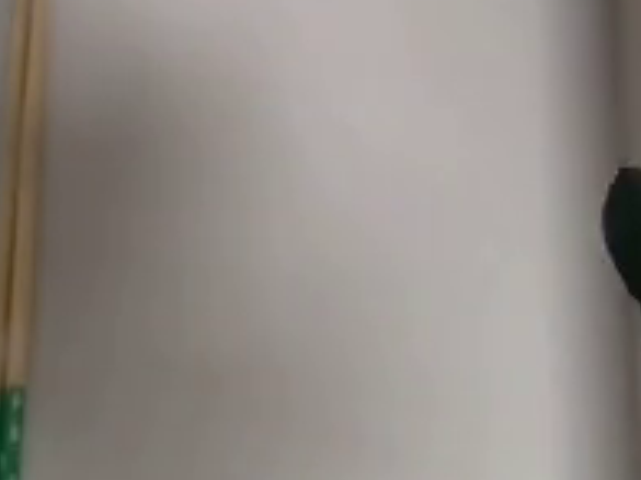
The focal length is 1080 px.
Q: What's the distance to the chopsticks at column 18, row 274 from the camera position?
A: I'd say 35.8 centimeters.
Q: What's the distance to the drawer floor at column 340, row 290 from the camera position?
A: I'd say 38.0 centimeters.
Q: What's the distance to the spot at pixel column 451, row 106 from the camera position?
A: I'd say 40.7 centimeters.
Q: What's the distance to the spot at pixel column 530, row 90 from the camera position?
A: I'd say 41.2 centimeters.
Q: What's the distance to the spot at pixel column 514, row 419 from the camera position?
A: I'd say 37.6 centimeters.
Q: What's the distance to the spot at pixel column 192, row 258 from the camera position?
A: I'd say 37.5 centimeters.
